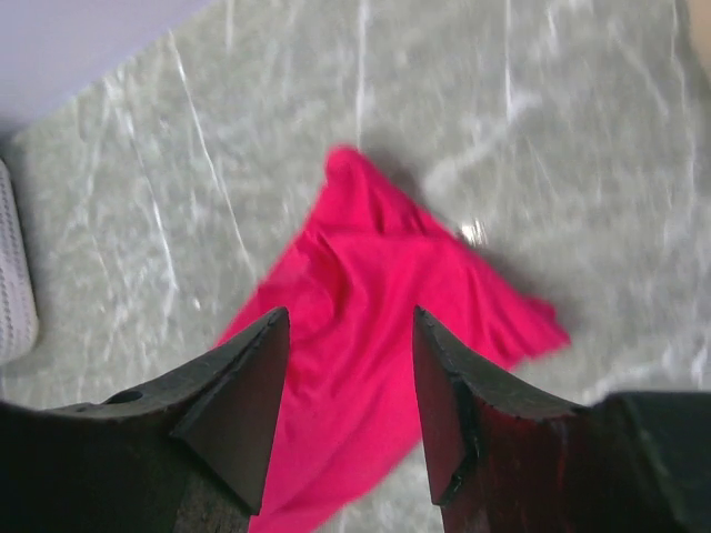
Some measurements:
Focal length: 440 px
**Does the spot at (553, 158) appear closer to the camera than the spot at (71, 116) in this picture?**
yes

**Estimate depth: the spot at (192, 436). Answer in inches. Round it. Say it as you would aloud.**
three inches

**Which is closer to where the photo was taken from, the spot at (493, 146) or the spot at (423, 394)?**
the spot at (423, 394)

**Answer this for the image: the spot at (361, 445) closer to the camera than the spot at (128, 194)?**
yes

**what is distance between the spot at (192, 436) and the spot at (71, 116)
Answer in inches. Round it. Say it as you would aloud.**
twenty-five inches

